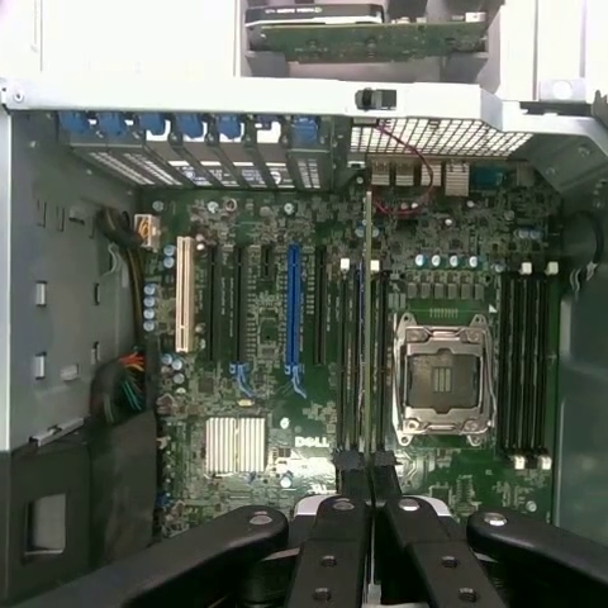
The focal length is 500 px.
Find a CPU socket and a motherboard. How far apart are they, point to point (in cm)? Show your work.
CPU socket: at (442, 364), depth ≈ 38.7 cm
Motherboard: at (389, 297), depth ≈ 38.8 cm
Offset across the image ≈ 6.6 cm
Depth offset = 38.8 - 38.7 = 0.1 cm
Straight-line distance = √(offset across the image² + depth offset²) = √(6.6² + 0.1²) = 6.6 cm
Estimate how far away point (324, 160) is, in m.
0.293
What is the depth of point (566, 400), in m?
0.379
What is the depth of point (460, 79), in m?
0.396
